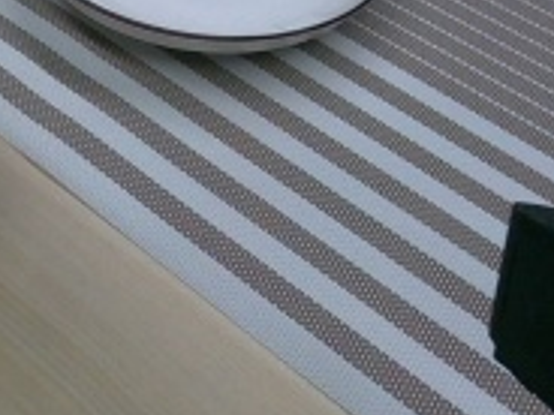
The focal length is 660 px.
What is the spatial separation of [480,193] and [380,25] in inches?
3.84

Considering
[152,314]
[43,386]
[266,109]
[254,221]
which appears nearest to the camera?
[43,386]

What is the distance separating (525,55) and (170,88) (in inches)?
6.85

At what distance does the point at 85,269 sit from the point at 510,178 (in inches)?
7.07

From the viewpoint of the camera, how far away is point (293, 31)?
0.267 m

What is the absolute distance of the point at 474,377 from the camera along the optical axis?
0.808 feet

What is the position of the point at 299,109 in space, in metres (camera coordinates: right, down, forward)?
(0.009, -0.042, 0.291)

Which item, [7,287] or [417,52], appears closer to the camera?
[7,287]

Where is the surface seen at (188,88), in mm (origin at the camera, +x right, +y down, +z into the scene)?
(-39, -52, 283)

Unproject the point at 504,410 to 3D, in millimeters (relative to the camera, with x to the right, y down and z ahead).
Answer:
(73, 68, 243)

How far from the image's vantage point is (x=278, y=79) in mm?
298

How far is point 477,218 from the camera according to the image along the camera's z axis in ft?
0.928

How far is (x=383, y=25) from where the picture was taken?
0.331m

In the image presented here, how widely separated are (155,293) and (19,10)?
15.4 centimetres

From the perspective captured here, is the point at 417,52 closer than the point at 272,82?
No

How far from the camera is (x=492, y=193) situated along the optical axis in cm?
29.1

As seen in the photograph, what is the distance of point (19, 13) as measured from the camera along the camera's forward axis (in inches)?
11.16

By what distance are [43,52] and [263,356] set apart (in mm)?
161

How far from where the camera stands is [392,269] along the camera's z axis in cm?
26.0

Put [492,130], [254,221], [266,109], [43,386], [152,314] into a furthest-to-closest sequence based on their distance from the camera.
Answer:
[492,130] → [266,109] → [254,221] → [152,314] → [43,386]

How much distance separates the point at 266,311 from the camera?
239 millimetres

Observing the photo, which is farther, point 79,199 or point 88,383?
point 79,199

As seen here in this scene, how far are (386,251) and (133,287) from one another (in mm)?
97
